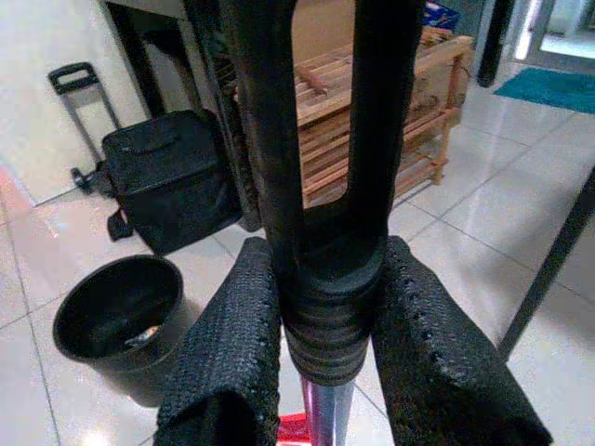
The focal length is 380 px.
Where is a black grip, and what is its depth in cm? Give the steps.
Position in the image: (89, 79)
Edge pixels: (52, 84), (93, 70)
Span in the image = √((93 − 52)² + (84 − 70)²) = 43 px
Actual span ≈ 13.6 cm
Depth = focal length × actual span ÷ span in the image = 380 × 13.6 ÷ 43 = 120.2 cm
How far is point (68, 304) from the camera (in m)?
0.740
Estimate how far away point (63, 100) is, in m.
1.282
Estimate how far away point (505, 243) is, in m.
0.994
